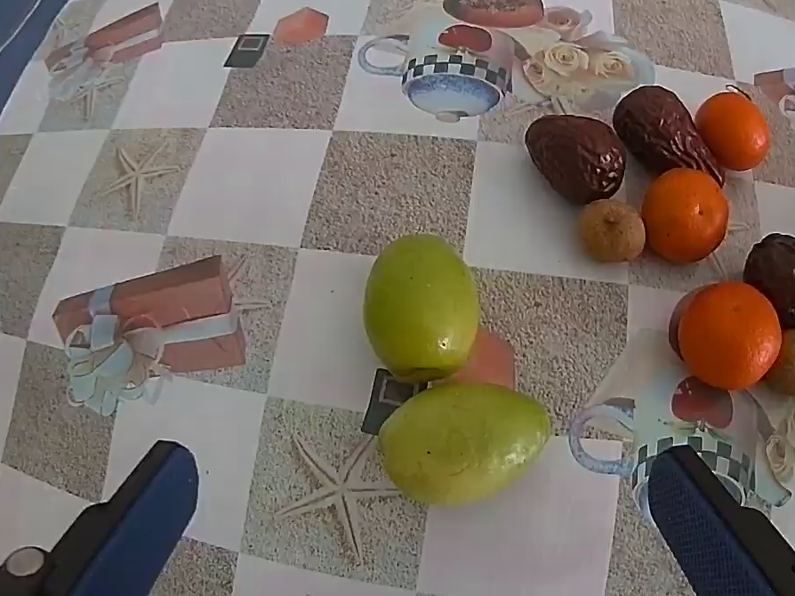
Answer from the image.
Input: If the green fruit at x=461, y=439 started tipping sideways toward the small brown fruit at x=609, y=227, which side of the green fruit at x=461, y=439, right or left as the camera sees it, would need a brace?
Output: right
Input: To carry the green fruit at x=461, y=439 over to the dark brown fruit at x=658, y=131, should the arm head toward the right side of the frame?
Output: yes
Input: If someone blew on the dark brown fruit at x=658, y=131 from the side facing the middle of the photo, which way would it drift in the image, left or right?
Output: right
